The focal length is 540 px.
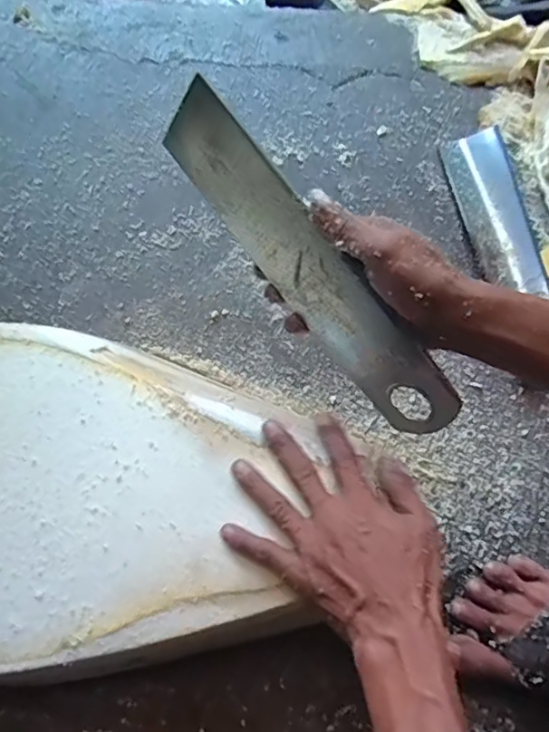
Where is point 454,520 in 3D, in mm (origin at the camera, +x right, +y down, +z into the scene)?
(182, 156, 550)

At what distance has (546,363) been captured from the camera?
36.8 cm

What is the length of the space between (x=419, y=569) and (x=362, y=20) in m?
0.701

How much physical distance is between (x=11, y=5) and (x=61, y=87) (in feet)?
0.494

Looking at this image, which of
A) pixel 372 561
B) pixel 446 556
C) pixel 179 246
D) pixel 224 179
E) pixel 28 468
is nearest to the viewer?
pixel 372 561

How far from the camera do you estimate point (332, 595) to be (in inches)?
14.59

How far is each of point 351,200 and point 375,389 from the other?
0.299 m

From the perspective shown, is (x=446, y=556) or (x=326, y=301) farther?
(x=446, y=556)

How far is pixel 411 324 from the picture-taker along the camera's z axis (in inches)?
15.18

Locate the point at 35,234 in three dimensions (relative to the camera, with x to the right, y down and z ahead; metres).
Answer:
(-0.275, -0.152, 0.627)

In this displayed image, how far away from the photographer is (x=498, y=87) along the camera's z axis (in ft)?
2.252

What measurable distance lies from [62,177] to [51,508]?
0.402 m

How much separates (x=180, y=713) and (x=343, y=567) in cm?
25.6

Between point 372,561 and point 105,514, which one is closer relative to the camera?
point 372,561

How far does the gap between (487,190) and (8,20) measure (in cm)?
64.2

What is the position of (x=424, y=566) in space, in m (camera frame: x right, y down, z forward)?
(0.101, 0.135, 0.365)

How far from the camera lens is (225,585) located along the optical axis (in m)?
0.422

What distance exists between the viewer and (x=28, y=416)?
470 millimetres

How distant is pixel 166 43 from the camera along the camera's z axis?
27.65 inches

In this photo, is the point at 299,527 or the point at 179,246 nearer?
the point at 299,527

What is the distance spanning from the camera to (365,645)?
1.126ft

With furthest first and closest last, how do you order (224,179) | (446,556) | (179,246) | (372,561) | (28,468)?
1. (179,246)
2. (446,556)
3. (28,468)
4. (224,179)
5. (372,561)

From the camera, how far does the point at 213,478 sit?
44.6 centimetres
